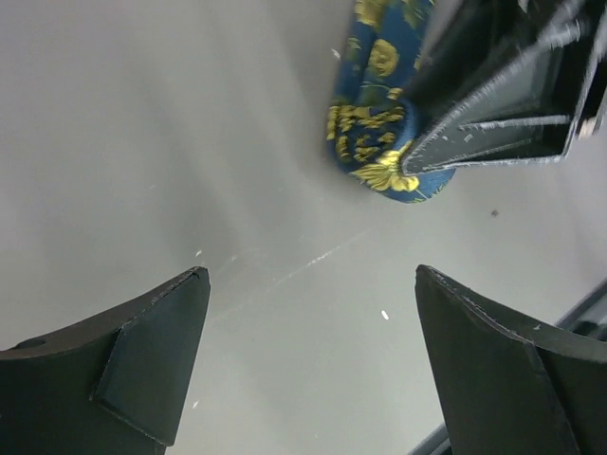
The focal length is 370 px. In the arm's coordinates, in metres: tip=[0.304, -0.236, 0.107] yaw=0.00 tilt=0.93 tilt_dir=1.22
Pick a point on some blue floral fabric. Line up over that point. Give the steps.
Blue floral fabric: pixel (374, 125)
Where the gripper would land: (251, 255)
Gap right in the image ≈ 0.062 m
Gap up in the image ≈ 0.077 m
Image right, in the arm's axes = (cos(yaw), sin(yaw)) = (cos(0.00), sin(0.00)) = (1.000, 0.000)
Image up, in the arm's axes = (-sin(yaw), cos(yaw)) = (0.000, 1.000)
Move = gap right × image right + gap up × image up = 0.062 × (1.000, 0.000) + 0.077 × (0.000, 1.000) = (0.062, 0.077) m
Target = tip + move = (0.304, -0.236) + (0.062, 0.077) = (0.366, -0.159) m
Distance to move = √(0.062² + 0.077²) = 0.099 m
Lined up before the move (within 0.02 m)? 0.099 ≥ 0.02, so no
